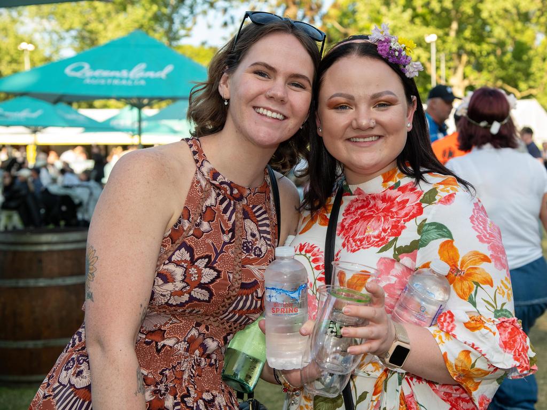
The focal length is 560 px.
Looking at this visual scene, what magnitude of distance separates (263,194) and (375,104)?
25.2 inches

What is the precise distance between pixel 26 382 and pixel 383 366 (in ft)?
14.4

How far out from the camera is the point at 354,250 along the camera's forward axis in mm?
2332

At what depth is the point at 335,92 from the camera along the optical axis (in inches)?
94.6

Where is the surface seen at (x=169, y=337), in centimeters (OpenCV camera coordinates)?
(-40, 51, 215)

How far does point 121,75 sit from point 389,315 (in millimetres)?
7947

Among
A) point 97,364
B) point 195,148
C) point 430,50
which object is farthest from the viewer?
point 430,50

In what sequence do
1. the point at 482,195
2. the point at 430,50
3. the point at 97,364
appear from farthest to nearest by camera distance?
1. the point at 430,50
2. the point at 482,195
3. the point at 97,364

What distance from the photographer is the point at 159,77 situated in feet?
29.8

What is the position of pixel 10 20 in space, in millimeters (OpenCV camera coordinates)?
(-22883, -16086, 48469)

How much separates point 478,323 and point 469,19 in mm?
36488

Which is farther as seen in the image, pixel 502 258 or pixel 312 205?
pixel 312 205

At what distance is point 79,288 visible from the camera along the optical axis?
5289 mm

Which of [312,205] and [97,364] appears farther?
[312,205]

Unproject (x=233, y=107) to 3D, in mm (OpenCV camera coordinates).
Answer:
(-175, -428, 2441)

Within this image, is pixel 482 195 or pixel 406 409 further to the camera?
pixel 482 195

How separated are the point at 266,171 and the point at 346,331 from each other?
3.69 ft

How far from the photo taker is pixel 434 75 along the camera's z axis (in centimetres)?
3061

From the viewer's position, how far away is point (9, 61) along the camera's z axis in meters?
47.4

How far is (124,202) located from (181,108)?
16.6 metres

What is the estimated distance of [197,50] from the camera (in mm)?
65000

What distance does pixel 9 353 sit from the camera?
209 inches

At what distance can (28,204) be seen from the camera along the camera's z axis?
47.8 ft
